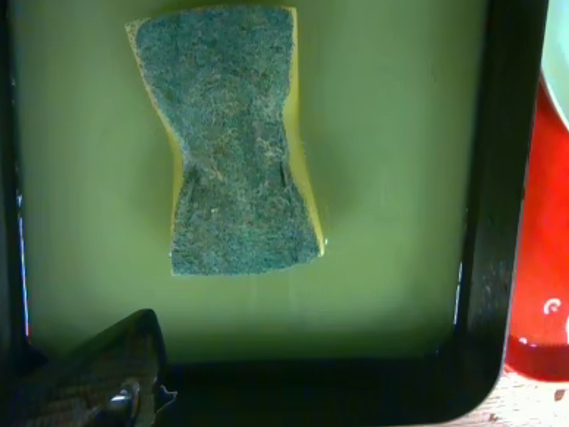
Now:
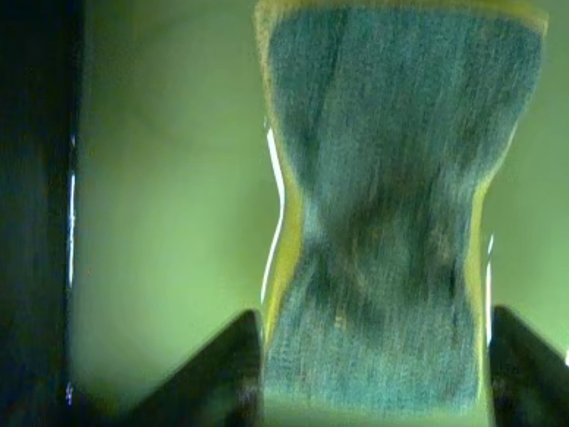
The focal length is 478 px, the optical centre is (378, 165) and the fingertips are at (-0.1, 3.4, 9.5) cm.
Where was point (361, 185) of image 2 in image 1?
[207, 117]
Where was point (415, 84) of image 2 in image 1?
[224, 50]
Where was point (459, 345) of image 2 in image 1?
[295, 214]
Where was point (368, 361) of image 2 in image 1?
[237, 232]
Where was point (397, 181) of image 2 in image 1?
[226, 108]
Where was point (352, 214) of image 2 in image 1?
[206, 138]
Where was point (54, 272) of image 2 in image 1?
[12, 240]
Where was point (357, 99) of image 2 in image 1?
[193, 65]
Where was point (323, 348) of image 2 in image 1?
[208, 235]
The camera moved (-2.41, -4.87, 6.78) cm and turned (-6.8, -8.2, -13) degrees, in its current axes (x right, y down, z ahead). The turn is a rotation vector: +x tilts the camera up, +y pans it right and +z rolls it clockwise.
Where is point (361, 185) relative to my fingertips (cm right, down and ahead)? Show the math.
Match in image 1: (207, 117)
Lens distortion: small
Corrected for the turn = (207, 117) rotated by (6.8, 8.2, 13) degrees = (298, 33)
Shift in y = 33 - 185 = -152 px
Pixels from centre = 33 - 165 = -132 px
Depth = (focal length × move down - pixels from centre × move ahead) / shift = (478 × (-4.87) - (-132) × 6.78) / (-152) = (-2327.86 - (-894.96)) / (-152) = -1432.9 / (-152) = 9.4 cm
Right of the camera = (x - centre x) × depth / focal length = (361 - 378) × 9.4 / 478 = -0.3 cm
Down from the camera = (y - centre y) × depth / focal length = (185 - 165) × 9.4 / 478 = 0.4 cm
From the fingertips = (right, down, depth) - fingertips = (-0.3, 0.4, 9.4) - (-0.1, 3.4, 9.5) = (-0.2, -3.0, -0.1) cm
Between the fingers? no
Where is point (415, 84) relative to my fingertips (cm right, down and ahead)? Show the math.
Match in image 1: (224, 50)
Lens distortion: small
Corrected for the turn = (224, 50) rotated by (6.8, 8.2, 13) degrees = (328, -32)
Shift in y = -32 - 84 = -116 px
Pixels from centre = -32 - 165 = -197 px
Depth = (focal length × move down - pixels from centre × move ahead) / shift = (478 × (-4.87) - (-197) × 6.78) / (-116) = (-2327.86 - (-1335.66)) / (-116) = -992.2 / (-116) = 8.6 cm
Right of the camera = (x - centre x) × depth / focal length = (415 - 378) × 8.6 / 478 = 0.7 cm
Down from the camera = (y - centre y) × depth / focal length = (84 - 165) × 8.6 / 478 = -1.5 cm
From the fingertips = (right, down, depth) - fingertips = (0.7, -1.5, 8.6) - (-0.1, 3.4, 9.5) = (0.8, -4.9, -0.9) cm
Between the fingers? no
